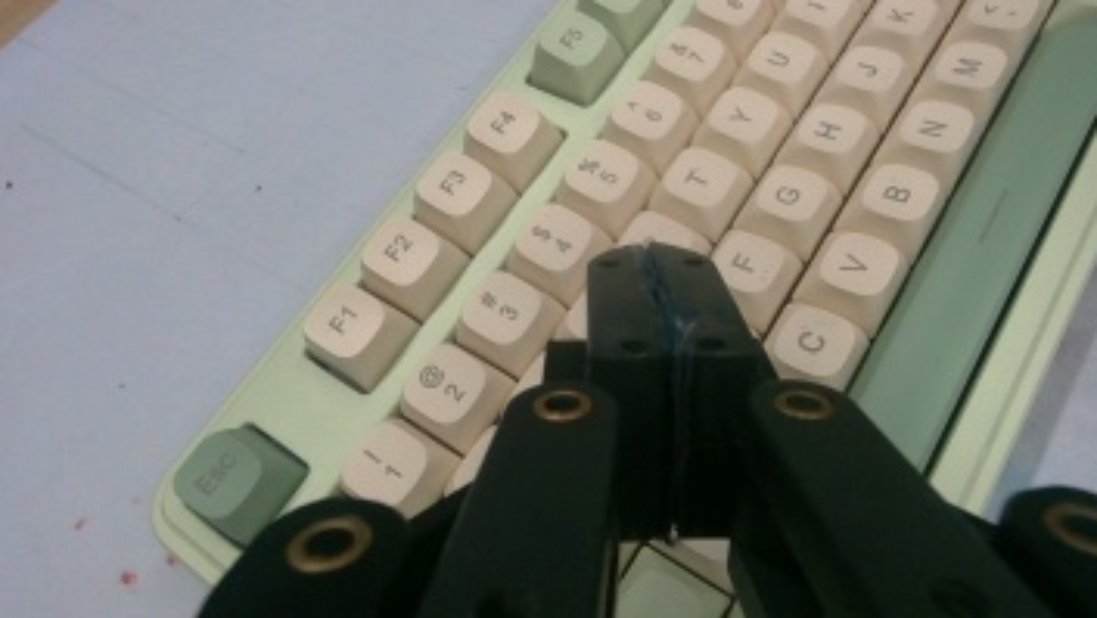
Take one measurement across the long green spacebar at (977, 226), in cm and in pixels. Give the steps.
Physical size: about 1.7 cm
Edge pixels: (949, 212), (1029, 252)
Size in pixels = sqrt((1029 - 949)^2 + (252 - 212)^2) = 89 px
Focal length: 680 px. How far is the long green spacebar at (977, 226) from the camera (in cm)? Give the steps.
Depth = focal length * physical size / size in pixels = 680 * 1.7 / 89 = 13.0 cm
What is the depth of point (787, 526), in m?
0.067
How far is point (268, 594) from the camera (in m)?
0.056
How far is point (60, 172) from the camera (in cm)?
23.8
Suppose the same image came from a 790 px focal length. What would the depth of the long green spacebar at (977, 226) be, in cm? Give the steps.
Depth = focal length * physical size / size in pixels = 790 * 1.7 / 89 = 15.1 cm
